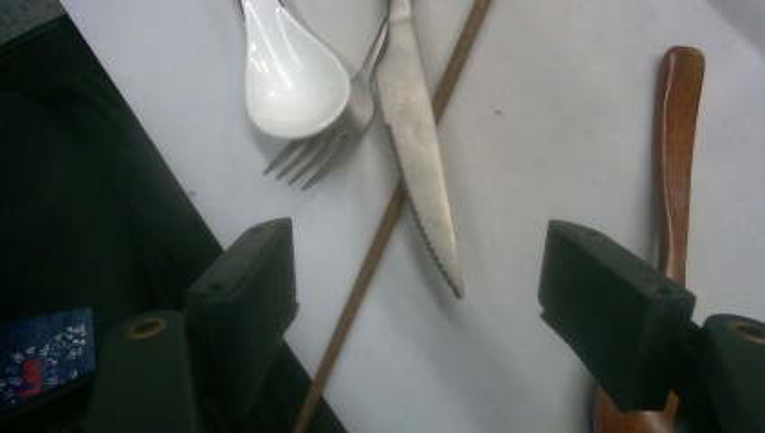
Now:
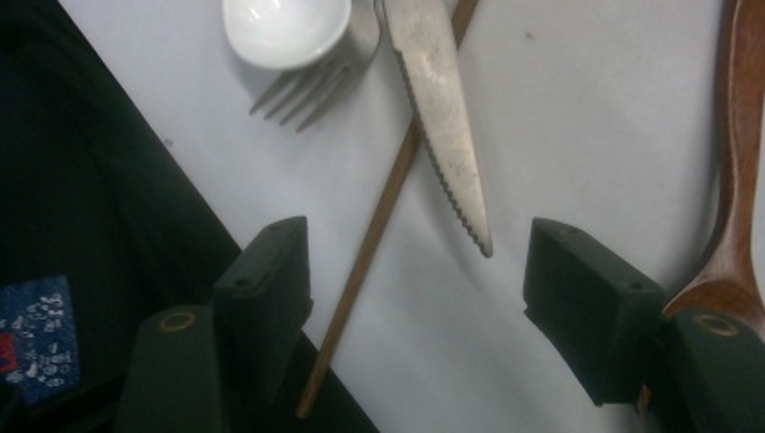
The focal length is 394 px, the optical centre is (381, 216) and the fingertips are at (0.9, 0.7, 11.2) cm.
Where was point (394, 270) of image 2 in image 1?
[384, 307]
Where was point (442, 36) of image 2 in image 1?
[424, 114]
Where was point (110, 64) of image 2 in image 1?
[147, 127]
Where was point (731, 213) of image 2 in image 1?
[668, 263]
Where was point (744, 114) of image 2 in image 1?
[675, 181]
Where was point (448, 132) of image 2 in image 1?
[427, 192]
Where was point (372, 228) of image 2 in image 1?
[364, 270]
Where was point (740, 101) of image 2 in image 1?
[672, 171]
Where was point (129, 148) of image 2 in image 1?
[154, 197]
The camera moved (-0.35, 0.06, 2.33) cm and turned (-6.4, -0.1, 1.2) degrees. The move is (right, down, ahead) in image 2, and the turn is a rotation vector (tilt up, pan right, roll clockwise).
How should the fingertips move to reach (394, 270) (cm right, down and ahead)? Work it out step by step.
Same point in image 1: (384, 307)
Lens distortion: small
Without the rotation = (384, 307) rotated by (6.4, 0.1, -1.2) degrees = (386, 262)
Parallax in x = 386 - 394 = -8 px, too small to triangulate
Estimated depth ~ 13.7 cm
Right of the camera = (x - centre x) * depth / focal length = (394 - 381) * 13.7 / 394 = 0.5 cm
Down from the camera = (y - centre y) * depth / focal length = (270 - 216) * 13.7 / 394 = 1.9 cm
Offset = (right, down, depth) - fingertips = (0.5, 1.9, 13.7) - (0.9, 0.7, 11.2) = (-0.4, 1.2, 2.5) cm
If I closed now, would that point be between the fingertips? no
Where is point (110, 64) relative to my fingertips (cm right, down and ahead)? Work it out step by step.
Same point in image 1: (147, 127)
Lens distortion: small
Without the rotation = (147, 127) rotated by (6.4, 0.1, -1.2) degrees = (138, 85)
Parallax in x = 138 - 110 = 28 px
Pixels from centre = 138 - 381 = -243 px
Depth = (focal length * move right - pixels from centre * move ahead) / parallax = (394 * (-0.35) - (-243) * 2.33) / 28 = (-137.9 - (-566.19)) / 28 = 428.29 / 28 = 15.3 cm
Right of the camera ~ -10.7 cm
Down from the camera ~ -6.0 cm
Offset = (right, down, depth) - fingertips = (-10.7, -6.0, 15.3) - (0.9, 0.7, 11.2) = (-11.6, -6.7, 4.1) cm
If I closed now, would that point be between the fingertips? no
